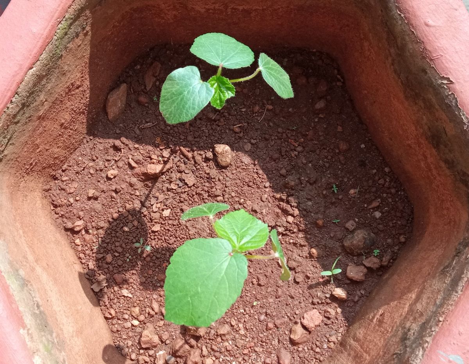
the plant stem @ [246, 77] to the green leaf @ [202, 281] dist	0.158 meters.
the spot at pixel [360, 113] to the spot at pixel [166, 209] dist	0.174 meters.
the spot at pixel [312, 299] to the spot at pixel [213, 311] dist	0.129 meters.
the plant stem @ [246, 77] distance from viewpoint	0.381 meters.
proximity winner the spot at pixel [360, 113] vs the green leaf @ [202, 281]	The green leaf @ [202, 281].
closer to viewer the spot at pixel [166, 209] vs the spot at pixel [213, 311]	The spot at pixel [213, 311].
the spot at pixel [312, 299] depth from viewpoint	0.400 meters.
